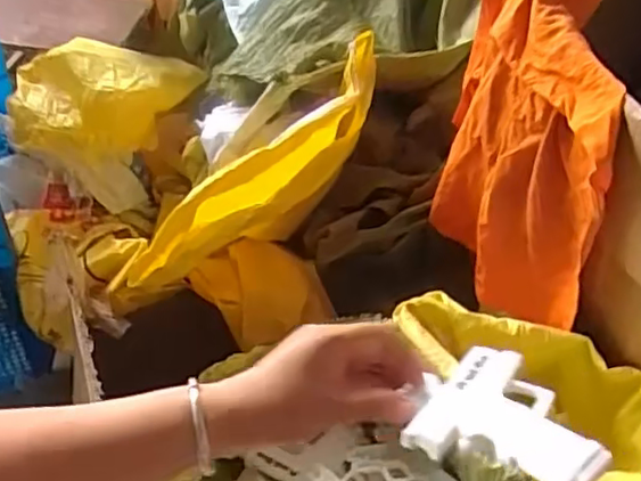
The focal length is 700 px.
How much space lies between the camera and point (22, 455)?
40.5 cm

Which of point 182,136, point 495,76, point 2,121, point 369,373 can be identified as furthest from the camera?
point 182,136

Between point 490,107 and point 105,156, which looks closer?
point 490,107

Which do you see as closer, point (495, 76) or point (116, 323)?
point (495, 76)

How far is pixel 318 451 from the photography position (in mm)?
927

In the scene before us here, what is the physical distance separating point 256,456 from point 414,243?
407 millimetres

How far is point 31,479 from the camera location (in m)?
0.408

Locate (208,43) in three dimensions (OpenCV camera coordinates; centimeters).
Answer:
(-22.4, -39.5, 139.1)

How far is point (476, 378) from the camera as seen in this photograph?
1.579 feet

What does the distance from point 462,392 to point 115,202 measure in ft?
2.859

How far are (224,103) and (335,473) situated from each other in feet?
2.181

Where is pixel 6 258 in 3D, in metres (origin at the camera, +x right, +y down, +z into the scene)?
(-0.481, 0.027, 1.070)

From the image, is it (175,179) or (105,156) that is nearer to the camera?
(105,156)

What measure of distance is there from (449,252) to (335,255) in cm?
17.8

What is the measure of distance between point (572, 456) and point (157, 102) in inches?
38.15

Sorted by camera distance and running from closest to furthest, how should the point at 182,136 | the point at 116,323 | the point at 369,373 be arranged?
the point at 369,373 < the point at 116,323 < the point at 182,136

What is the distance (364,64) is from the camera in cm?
108.2

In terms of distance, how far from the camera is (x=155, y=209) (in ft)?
4.167

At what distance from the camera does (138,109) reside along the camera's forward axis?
1.182 meters

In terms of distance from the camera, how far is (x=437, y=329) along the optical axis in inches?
37.00

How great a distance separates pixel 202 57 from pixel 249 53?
8.99 inches

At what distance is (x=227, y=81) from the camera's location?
49.02 inches

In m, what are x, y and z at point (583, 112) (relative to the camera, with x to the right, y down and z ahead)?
(0.277, -0.135, 0.737)
